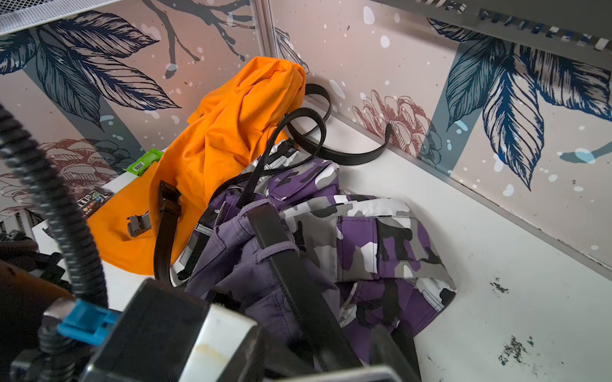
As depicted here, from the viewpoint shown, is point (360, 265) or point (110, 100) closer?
point (360, 265)

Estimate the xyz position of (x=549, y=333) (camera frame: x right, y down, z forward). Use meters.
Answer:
(0.385, 0.209, 0.384)

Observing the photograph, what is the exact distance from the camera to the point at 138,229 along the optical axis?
1.800 feet

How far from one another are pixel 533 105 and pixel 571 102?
47mm

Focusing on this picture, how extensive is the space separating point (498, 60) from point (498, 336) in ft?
1.389

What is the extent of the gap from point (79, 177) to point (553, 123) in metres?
1.016

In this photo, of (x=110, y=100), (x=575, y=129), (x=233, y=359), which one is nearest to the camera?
(x=233, y=359)

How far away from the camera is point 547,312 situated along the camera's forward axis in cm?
40.1

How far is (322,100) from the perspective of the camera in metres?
0.764

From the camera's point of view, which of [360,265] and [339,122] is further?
[339,122]

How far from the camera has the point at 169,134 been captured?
76.8cm

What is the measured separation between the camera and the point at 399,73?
1.864 feet

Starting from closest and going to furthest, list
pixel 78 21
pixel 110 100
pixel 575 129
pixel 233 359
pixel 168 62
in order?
pixel 233 359, pixel 575 129, pixel 78 21, pixel 110 100, pixel 168 62

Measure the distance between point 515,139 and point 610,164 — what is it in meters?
0.130

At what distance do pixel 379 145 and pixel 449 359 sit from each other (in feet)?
1.467

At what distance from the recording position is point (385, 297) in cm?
38.4

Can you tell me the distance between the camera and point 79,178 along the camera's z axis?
669mm

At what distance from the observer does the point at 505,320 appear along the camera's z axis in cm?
40.0

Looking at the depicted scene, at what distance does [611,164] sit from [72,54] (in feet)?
3.274

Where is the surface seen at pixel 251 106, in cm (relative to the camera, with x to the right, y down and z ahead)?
(-11.3, -16.5, 54.8)

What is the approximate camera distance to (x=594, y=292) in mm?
411

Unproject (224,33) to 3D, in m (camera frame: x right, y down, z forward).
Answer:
(-0.227, -0.411, 0.730)
